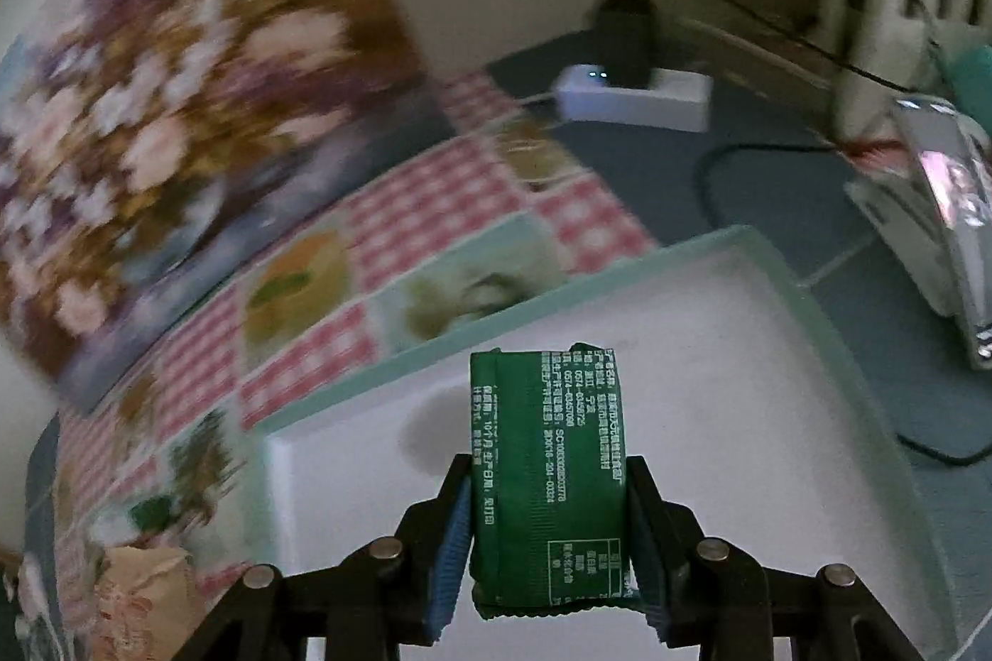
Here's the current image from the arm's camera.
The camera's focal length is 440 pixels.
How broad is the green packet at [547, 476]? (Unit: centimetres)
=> about 3.9 centimetres
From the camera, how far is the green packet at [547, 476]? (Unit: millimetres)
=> about 106 millimetres
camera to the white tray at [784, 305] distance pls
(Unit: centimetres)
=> about 18.6 centimetres
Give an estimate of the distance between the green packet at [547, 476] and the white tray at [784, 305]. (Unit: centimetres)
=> about 15.0 centimetres
